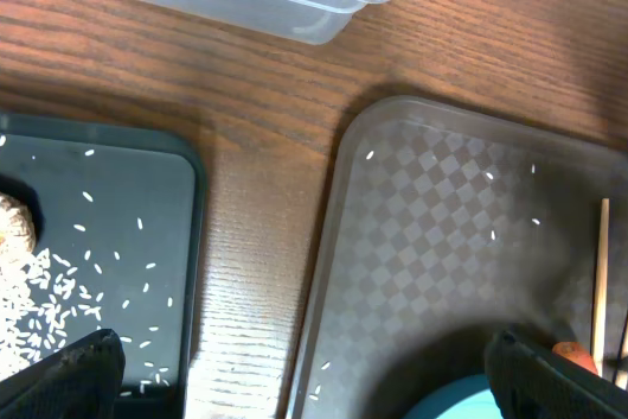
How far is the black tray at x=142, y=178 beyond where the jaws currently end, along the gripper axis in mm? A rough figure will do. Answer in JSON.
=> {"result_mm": 162}
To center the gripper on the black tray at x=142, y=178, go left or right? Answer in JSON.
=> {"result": "left"}
